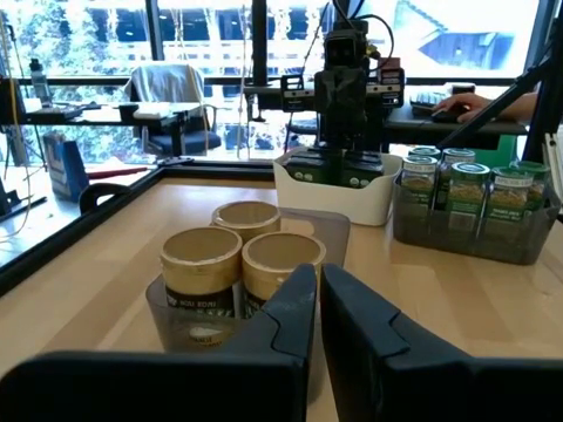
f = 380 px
Operator: Which is farther from the spot the photo was taken from, the green-lidded jar @ (470, 174) or the tan lid @ (199, 256)?
Robot: green-lidded jar
Operator: Do you know how wide the tan lid @ (199, 256) is? Report lengths in cm. Number only.
Robot: 5.2
Operator: Find the true width of the green-lidded jar @ (470, 174). Report lengths in cm. Number only.
Robot: 4.0
Operator: Report the longest visible dimension of the green-lidded jar @ (470, 174). Report lengths in cm. Number only.
Robot: 8.4
